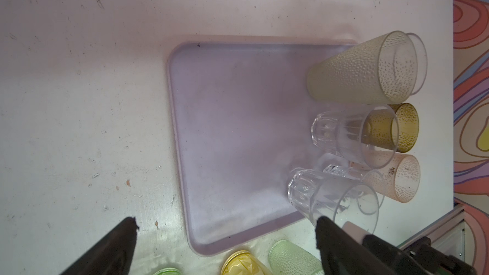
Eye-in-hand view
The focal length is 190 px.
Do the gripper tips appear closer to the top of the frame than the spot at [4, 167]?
No.

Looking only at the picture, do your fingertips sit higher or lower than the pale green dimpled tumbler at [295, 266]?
Higher.

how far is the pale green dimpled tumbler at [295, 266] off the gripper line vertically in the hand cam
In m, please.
Down by 0.194 m.

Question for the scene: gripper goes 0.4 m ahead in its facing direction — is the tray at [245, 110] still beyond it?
No.

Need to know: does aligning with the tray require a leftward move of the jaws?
No.

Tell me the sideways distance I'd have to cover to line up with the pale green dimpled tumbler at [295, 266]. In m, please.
Right by 0.098 m.

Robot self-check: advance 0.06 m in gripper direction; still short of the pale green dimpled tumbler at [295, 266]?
Yes.

